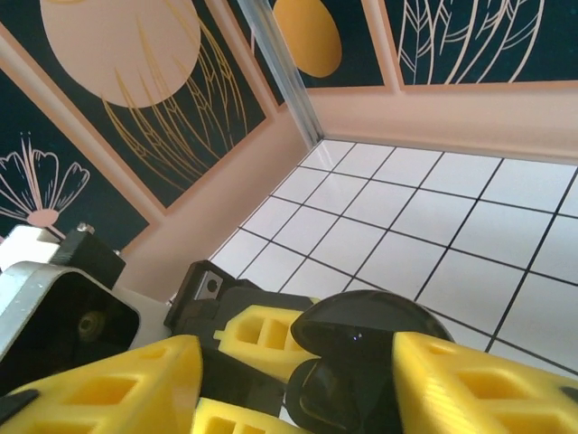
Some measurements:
Compare the depth of the point at column 470, row 25 and the point at column 430, row 79. Which is farther?

The point at column 430, row 79, by depth.

which is deeper the point at column 524, row 84 or the point at column 74, row 269

The point at column 524, row 84, it's more distant.

Which is farther from the spot the photo was taken from, the point at column 13, row 146 or the point at column 205, row 73?

Farther: the point at column 205, row 73

What's the depth to the point at column 61, row 156?

Somewhere near 0.575 meters.

Estimate the true distance between the point at column 470, row 25 and the point at column 430, row 79.

Close to 0.110 meters.

